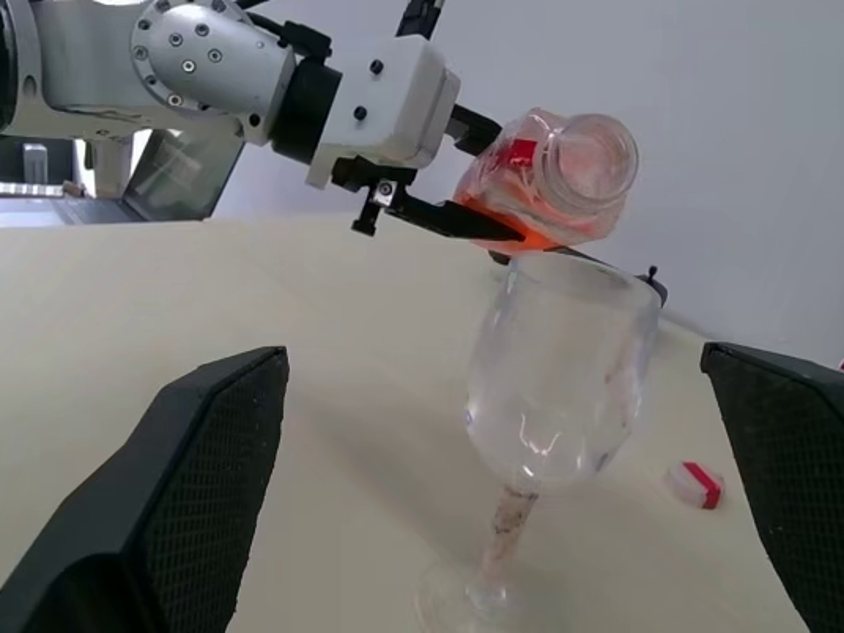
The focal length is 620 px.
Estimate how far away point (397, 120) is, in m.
0.231
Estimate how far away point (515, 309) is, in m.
0.226
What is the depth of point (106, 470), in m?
0.066
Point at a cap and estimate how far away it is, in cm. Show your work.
Location: (695, 482)
Endpoints: (668, 471), (721, 498)
Size in the image = sqrt((721 - 668)**2 + (498 - 471)**2) = 59 px
Actual size ~ 3.8 cm
Depth = focal length * actual size / size in the image = 620 * 3.8 / 59 = 39.9 cm
